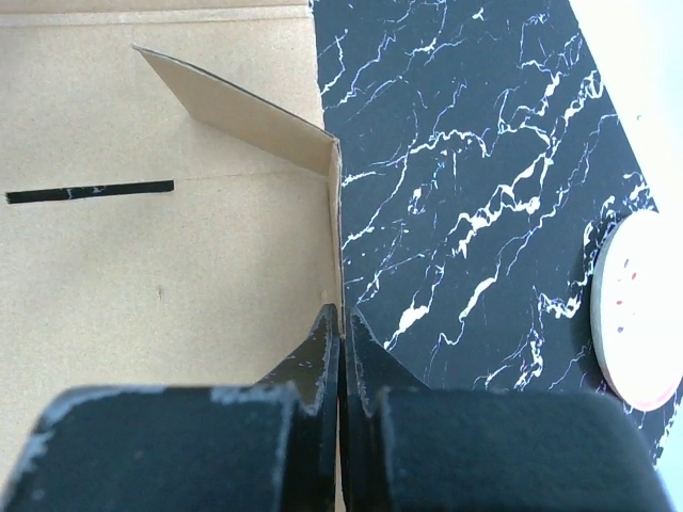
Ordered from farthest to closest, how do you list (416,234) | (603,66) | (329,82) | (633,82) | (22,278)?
(633,82) > (603,66) > (416,234) > (329,82) > (22,278)

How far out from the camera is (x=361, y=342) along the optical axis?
0.11 m

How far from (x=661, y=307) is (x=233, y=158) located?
0.50 m

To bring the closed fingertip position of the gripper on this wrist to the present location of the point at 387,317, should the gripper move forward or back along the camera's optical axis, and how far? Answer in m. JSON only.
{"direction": "forward", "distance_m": 0.123}

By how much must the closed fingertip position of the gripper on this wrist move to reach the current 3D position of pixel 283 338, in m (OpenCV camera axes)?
(-0.023, 0.012, 0.020)

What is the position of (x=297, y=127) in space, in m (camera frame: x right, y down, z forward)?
(-0.018, -0.049, 0.155)

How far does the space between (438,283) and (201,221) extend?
0.18 metres

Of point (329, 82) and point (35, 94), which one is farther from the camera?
point (329, 82)

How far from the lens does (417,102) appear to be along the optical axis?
0.953ft

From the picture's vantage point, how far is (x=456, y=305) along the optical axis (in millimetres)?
305

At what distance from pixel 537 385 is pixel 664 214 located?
0.996 feet

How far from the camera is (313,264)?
171mm

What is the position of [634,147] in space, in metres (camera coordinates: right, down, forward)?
(0.318, -0.124, 0.455)

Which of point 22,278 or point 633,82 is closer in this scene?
point 22,278

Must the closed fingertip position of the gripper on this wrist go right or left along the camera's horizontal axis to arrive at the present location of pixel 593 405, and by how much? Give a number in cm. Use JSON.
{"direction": "right", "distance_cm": 2.2}

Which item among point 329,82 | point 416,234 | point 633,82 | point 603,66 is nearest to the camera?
point 329,82

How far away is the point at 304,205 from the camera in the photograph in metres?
0.17

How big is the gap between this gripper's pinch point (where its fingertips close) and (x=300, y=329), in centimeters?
2.8

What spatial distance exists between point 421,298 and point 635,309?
0.29m

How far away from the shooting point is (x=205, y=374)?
164mm

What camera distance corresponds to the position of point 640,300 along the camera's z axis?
437 millimetres

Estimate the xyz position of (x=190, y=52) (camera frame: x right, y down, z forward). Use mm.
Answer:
(-60, -81, 161)

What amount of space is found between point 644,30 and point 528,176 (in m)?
0.28

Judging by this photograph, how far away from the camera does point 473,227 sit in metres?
0.32

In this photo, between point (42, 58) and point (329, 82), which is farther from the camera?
point (329, 82)

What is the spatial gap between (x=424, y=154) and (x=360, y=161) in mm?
55

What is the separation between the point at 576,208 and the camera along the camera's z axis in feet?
1.29
